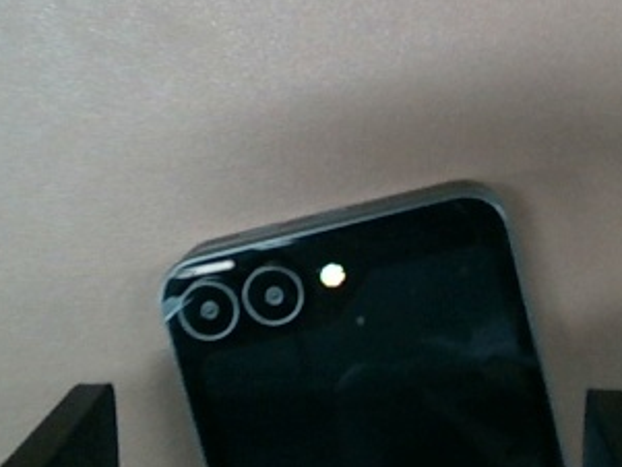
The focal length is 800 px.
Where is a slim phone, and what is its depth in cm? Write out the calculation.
Position in the image: (356, 354)
Endpoints: (203, 449), (541, 369)
Size in pixels = sqrt((541 - 203)^2 + (449 - 369)^2) = 347 px
True size: about 7.3 cm
Distance = focal length * true size / size in pixels = 800 * 7.3 / 347 = 16.8 cm
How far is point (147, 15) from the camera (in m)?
0.169
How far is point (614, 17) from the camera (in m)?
0.169
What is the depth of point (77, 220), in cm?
17.2
